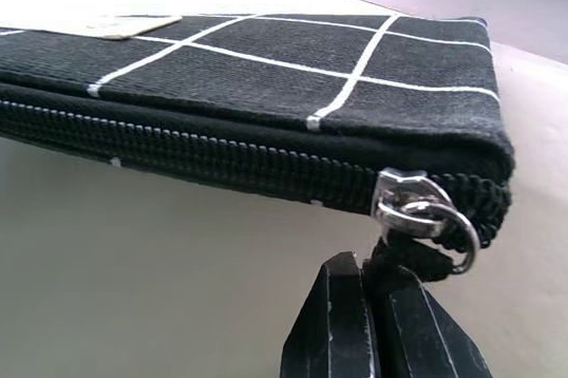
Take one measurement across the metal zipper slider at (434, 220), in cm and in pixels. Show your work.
Physical size ≈ 2.1 cm
Edge pixels: (374, 192), (480, 242)
Apparent size = sqrt((480 - 374)^2 + (242 - 192)^2) = 117 px
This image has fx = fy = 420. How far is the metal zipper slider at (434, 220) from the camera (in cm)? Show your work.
Distance from the camera = focal length * physical size / apparent size = 420 * 2.1 / 117 = 7.5 cm
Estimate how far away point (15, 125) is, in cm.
9.1
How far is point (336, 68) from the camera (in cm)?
11.4
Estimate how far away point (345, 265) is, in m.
0.083
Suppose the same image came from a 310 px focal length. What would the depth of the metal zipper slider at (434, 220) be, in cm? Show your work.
Distance from the camera = focal length * physical size / apparent size = 310 * 2.1 / 117 = 5.6 cm
